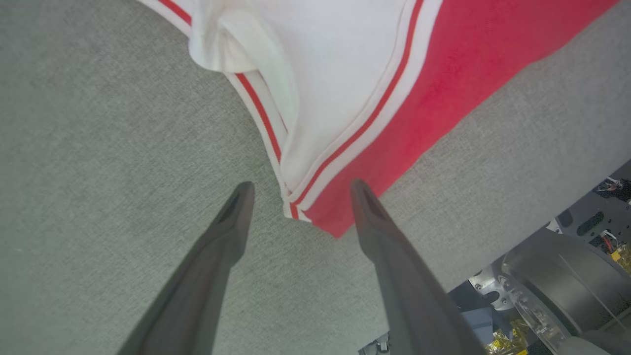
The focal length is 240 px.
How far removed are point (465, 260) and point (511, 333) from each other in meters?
0.403

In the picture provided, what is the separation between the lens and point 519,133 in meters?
0.153

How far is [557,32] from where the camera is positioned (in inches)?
5.22

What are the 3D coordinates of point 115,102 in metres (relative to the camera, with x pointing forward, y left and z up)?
(0.133, 0.114, 0.039)

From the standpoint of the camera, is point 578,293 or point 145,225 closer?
point 145,225

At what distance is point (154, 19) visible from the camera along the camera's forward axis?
12.5cm

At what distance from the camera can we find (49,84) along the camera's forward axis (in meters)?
0.131

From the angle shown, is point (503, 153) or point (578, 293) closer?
point (503, 153)

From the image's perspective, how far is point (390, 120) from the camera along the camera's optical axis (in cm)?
13.5

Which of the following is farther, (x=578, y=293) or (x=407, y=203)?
(x=578, y=293)

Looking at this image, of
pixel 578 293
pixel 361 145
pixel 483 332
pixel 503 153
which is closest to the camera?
pixel 361 145

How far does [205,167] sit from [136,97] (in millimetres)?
54

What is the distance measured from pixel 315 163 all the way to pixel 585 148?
193 millimetres

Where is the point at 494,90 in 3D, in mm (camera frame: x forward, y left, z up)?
(142, -108, 48)

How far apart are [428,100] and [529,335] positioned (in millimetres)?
557

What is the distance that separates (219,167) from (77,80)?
0.094m

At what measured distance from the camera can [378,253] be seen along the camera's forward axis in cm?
7.6

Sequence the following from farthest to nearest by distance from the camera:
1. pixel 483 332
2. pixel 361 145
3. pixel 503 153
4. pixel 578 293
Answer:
pixel 483 332 > pixel 578 293 > pixel 503 153 > pixel 361 145

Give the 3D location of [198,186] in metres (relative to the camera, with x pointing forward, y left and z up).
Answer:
(0.144, 0.070, -0.010)

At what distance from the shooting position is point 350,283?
0.567 ft

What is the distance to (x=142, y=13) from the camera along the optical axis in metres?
0.124

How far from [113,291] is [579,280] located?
492 mm

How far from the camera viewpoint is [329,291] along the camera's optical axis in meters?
0.172
